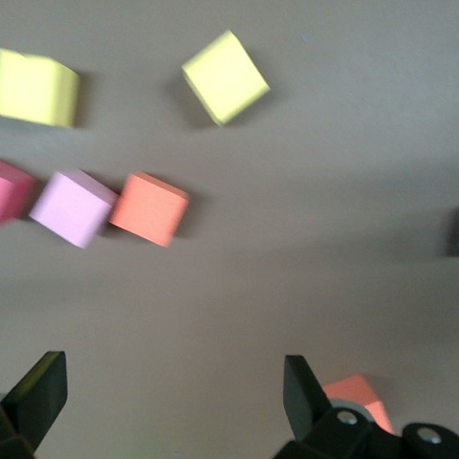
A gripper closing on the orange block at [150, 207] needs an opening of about 69 mm.
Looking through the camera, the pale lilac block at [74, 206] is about 398 mm away.
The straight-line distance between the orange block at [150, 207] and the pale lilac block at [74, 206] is 82 mm.
